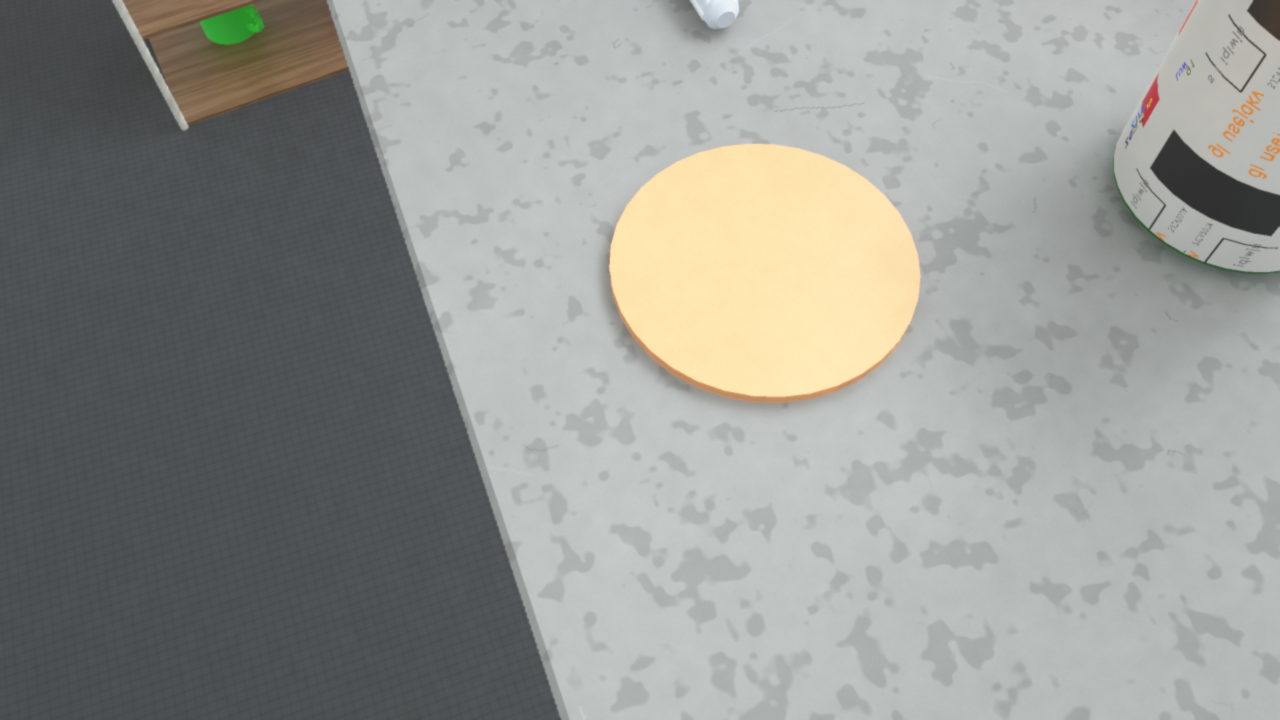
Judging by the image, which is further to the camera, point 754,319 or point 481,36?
point 481,36

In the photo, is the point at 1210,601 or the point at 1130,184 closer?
the point at 1210,601

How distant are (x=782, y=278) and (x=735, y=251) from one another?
0.018 m

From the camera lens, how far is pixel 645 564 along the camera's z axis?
0.959 ft

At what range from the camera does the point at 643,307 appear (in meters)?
0.330

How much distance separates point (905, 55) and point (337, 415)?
3.521 ft

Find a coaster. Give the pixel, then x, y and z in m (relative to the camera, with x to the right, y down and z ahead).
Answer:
(764, 273), at (0.039, -0.027, 0.337)

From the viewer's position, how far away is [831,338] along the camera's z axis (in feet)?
1.065

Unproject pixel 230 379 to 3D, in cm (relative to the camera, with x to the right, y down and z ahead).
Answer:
(-52.3, 2.5, 136.2)

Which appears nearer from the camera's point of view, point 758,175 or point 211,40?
point 758,175

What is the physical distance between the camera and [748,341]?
0.324m

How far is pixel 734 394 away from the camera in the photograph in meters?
0.316

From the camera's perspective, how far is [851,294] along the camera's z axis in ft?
1.092

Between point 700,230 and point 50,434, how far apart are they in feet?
4.069

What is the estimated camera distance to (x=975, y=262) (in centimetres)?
34.4

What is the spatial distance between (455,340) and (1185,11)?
11.84 inches

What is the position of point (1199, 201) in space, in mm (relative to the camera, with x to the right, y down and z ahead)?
(169, -48, 322)

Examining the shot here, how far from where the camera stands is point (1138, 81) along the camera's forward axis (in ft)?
1.261
